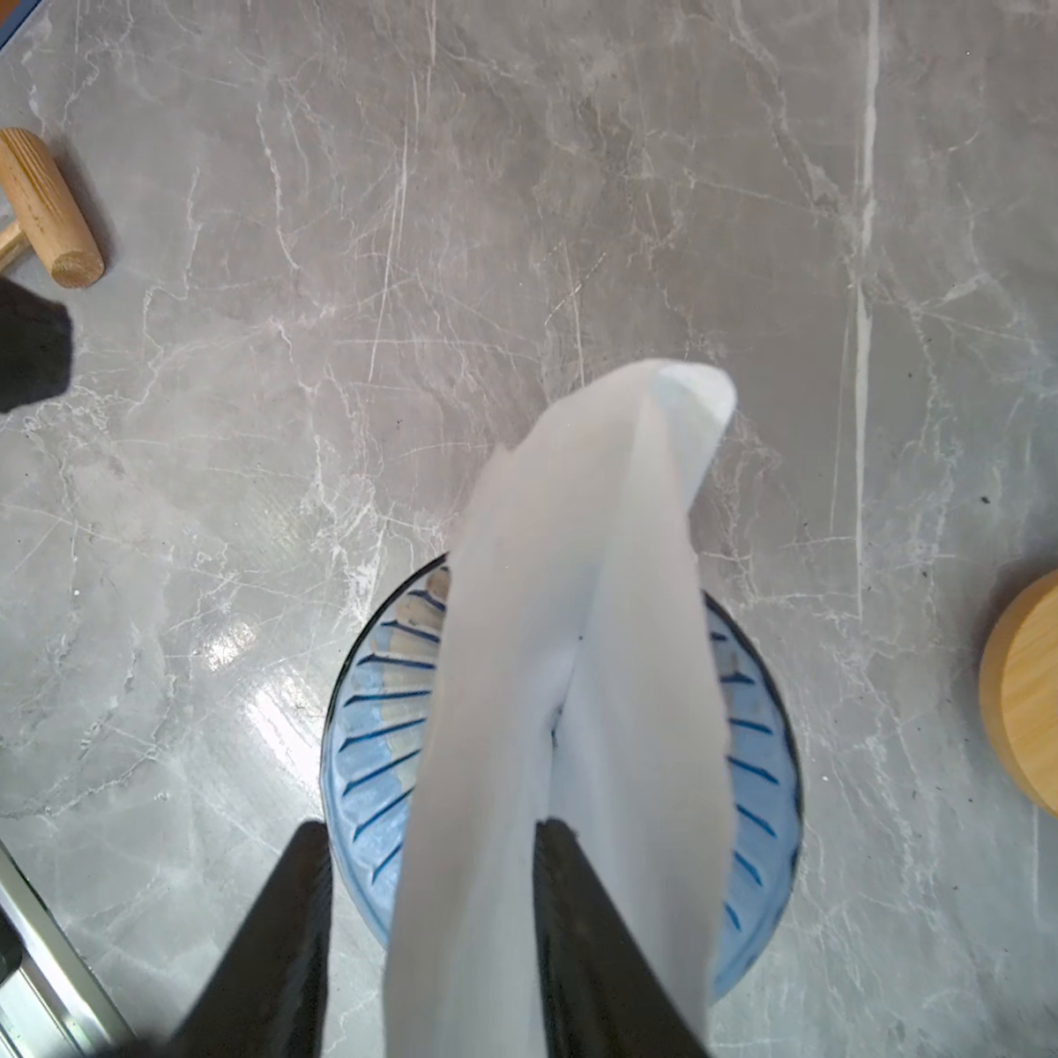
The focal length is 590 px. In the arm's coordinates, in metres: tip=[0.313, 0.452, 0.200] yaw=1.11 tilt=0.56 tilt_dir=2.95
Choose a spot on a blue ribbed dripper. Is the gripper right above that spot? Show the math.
Blue ribbed dripper: pixel (377, 733)
Going straight down, the gripper lands at: (501, 658)
Offset right in the image ≈ -0.018 m
Offset up in the image ≈ 0.008 m (measured in the arm's xy plane; from this camera angle, the point appears below the landing spot)
Image right, in the arm's axes = (cos(yaw), sin(yaw)) = (cos(1.11), sin(1.11)) = (0.445, 0.896)
Image up, in the arm's axes = (-sin(yaw), cos(yaw)) = (-0.896, 0.445)
Move = offset right * image right + offset up * image up = -0.018 * (0.445, 0.896) + 0.008 * (-0.896, 0.445) = (-0.015, -0.013) m
New position = tip + move = (0.313, 0.452) + (-0.015, -0.013) = (0.298, 0.439) m
Distance to move = sqrt((-0.015)^2 + (-0.013)^2) = 0.01985 m
Lined up (within 0.02 m)? 0.01985 < 0.02, so yes
